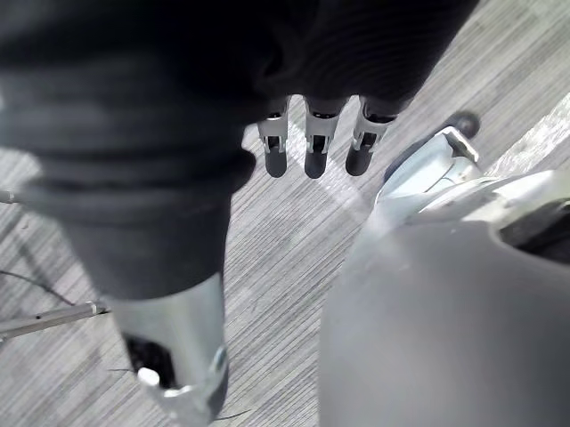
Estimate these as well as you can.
Prompt: From the camera, how far is the point at <354, 50>? (in cm) Round it. Answer in JSON.
Response: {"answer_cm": 7}

Prompt: Find the depth of the point at <191, 336>. (in cm) Round it. Answer in JSON.
Response: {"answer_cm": 7}

Prompt: Camera distance of the point at <359, 343>? (in cm) Round it. Answer in JSON.
Response: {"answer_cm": 12}

Prompt: what depth is the point at <489, 311> at
(in cm) Round it. Answer in JSON.
Response: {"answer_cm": 9}

Prompt: Is it the point at <243, 399> or the point at <491, 62> that's farther from the camera? Answer in JSON.
Response: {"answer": "point at <243, 399>"}

Prompt: How far does the point at <269, 282> lie from the point of view of this shot? (in cm) Round it. Answer in JSON.
Response: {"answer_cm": 61}

